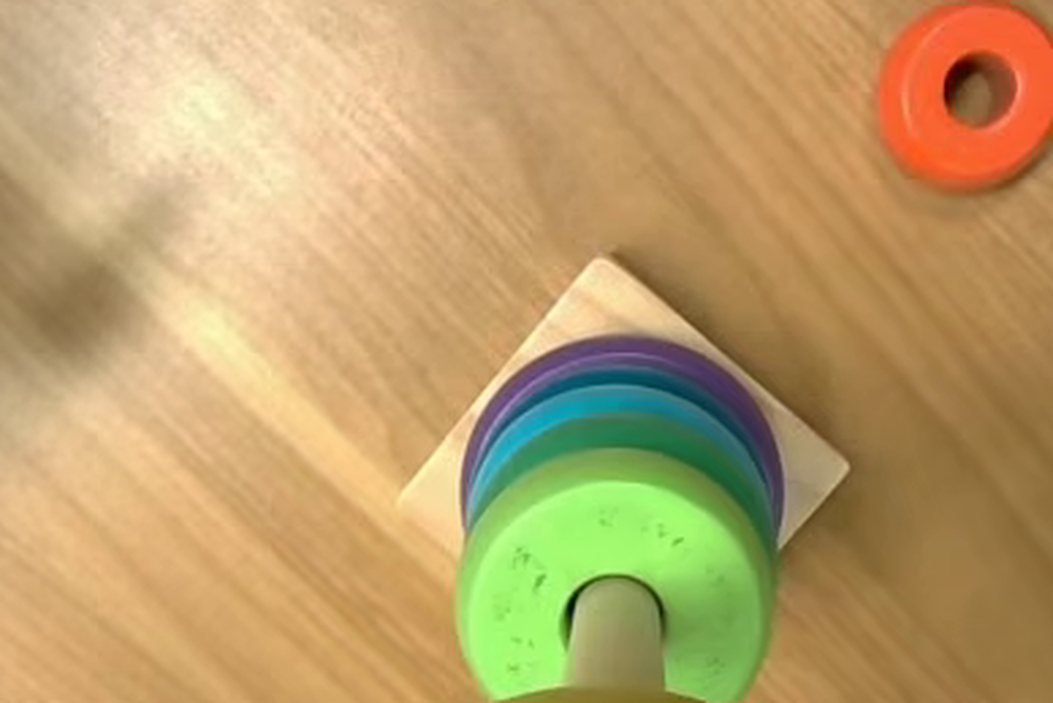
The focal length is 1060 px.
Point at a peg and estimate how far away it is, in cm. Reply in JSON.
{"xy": [620, 639], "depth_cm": 14.8}
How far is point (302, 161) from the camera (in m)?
0.269
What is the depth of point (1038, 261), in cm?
27.2
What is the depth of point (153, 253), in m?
0.274
